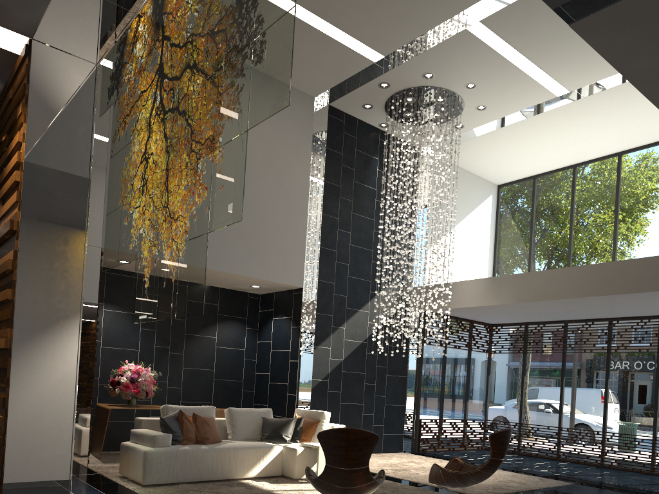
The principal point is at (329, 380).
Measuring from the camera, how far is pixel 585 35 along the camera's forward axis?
2383 millimetres

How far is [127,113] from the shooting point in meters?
5.22

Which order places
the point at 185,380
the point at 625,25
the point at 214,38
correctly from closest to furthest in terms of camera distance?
the point at 625,25, the point at 214,38, the point at 185,380

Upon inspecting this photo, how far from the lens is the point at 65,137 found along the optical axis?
2762mm

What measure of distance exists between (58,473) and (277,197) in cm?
683

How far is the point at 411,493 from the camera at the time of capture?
258 inches

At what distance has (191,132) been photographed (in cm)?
410

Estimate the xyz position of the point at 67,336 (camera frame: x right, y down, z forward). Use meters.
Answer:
(-1.32, -0.22, 2.80)

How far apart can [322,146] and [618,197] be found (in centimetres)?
567

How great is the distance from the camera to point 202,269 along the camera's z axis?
385cm

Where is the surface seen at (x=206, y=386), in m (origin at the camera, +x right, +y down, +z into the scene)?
(-2.09, 0.10, 9.48)

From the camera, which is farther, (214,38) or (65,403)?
(214,38)

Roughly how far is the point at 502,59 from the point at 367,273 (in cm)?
383

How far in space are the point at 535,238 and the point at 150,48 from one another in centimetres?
906

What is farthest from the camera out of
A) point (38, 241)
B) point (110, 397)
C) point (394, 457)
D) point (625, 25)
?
point (394, 457)

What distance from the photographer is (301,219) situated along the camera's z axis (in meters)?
9.04

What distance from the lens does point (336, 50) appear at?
25.6 feet

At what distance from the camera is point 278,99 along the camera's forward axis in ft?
10.5

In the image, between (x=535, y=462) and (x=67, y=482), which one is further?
(x=535, y=462)

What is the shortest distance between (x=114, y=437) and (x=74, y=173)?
636cm

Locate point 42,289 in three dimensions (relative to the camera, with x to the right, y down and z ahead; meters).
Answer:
(-1.41, -0.45, 2.72)

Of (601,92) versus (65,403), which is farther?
(601,92)

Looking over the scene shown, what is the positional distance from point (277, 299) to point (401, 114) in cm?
381
